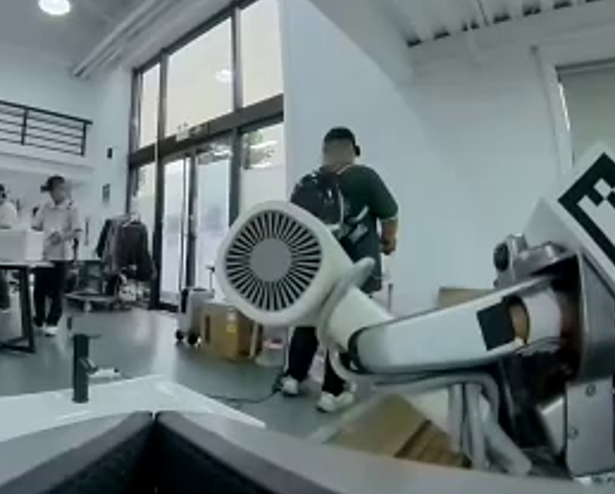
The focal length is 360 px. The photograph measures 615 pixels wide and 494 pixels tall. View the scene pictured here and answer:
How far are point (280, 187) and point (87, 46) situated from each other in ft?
17.187

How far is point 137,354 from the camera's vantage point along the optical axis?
2.665 metres

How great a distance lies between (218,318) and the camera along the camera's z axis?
3031mm

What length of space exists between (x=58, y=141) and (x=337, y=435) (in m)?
6.463

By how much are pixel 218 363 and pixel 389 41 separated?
2770mm

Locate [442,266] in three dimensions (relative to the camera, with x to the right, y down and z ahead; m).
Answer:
(1.011, 0.141, 2.864)

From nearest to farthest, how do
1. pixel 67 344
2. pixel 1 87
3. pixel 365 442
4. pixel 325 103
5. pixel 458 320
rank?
pixel 458 320 < pixel 365 442 < pixel 67 344 < pixel 325 103 < pixel 1 87

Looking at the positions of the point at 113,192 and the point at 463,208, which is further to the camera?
the point at 113,192

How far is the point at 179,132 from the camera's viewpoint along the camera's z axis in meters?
4.664

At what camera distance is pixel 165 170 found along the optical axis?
4.976m

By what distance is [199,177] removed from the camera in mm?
4632

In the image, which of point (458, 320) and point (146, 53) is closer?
point (458, 320)

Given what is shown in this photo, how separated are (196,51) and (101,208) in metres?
3.104

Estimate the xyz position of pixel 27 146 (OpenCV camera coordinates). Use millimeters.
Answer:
(-4567, -1779, 4624)

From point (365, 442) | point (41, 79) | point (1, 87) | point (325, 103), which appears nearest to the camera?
point (365, 442)

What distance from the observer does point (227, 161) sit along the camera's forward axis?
4.382 metres

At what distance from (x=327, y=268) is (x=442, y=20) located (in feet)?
9.867

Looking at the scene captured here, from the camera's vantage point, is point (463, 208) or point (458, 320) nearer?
point (458, 320)

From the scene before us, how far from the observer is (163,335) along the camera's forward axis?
3.504 meters

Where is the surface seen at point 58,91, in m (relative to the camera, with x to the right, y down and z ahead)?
(-4.442, -3.057, 5.260)

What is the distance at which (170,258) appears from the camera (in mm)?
4830

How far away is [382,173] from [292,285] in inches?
119.62

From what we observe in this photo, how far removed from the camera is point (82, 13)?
4655 millimetres
